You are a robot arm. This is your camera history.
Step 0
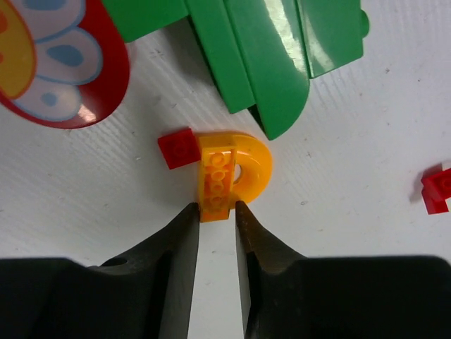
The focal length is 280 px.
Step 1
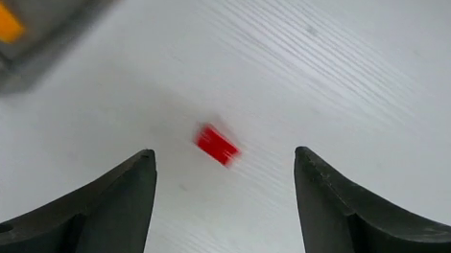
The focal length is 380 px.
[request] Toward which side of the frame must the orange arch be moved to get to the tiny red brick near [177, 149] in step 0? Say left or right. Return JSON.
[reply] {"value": "left"}
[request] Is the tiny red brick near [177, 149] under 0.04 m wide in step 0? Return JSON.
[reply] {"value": true}
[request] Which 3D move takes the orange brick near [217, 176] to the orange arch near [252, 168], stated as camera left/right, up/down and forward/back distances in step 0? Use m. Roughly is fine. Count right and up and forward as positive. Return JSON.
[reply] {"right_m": 0.02, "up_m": 0.00, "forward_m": 0.00}
